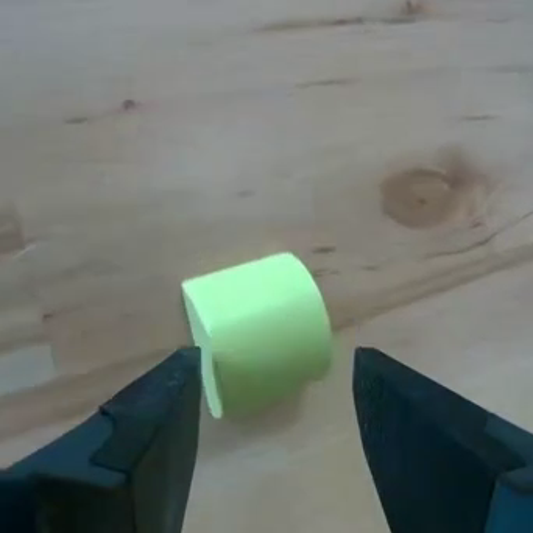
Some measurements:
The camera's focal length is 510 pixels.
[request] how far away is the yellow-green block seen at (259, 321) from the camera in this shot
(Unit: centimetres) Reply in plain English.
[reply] The range from the camera to the yellow-green block seen at (259, 321) is 11.1 cm.
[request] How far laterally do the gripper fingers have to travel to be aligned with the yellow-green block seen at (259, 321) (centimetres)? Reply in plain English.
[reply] The lateral move that lines the hand up with the yellow-green block seen at (259, 321) is 0.6 cm to the left.
